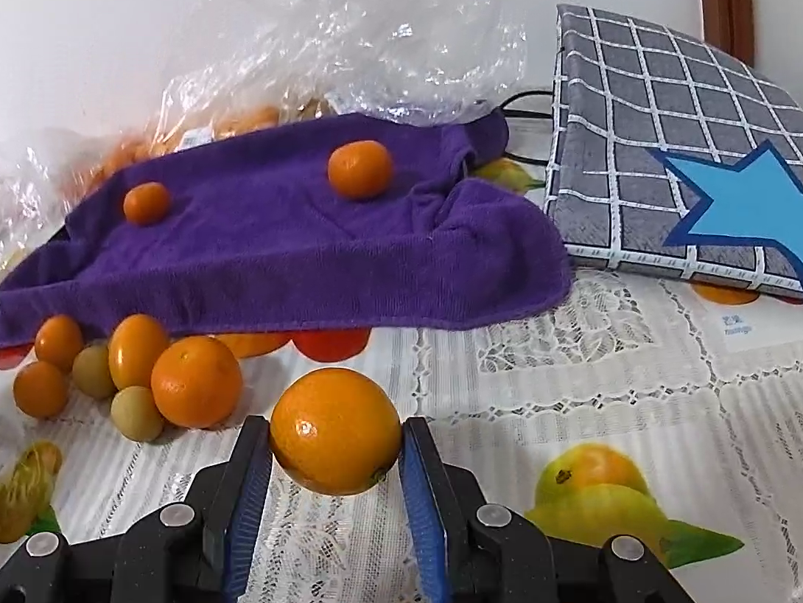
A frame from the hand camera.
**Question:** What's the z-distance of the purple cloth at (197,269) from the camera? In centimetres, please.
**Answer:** 21.6 cm

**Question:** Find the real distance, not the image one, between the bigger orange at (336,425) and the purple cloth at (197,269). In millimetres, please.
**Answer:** 141 mm

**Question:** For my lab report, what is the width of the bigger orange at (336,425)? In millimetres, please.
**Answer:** 32 mm

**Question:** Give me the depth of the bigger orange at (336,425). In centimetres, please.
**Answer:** 10.2 cm

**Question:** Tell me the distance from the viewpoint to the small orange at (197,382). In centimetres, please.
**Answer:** 17.4 cm

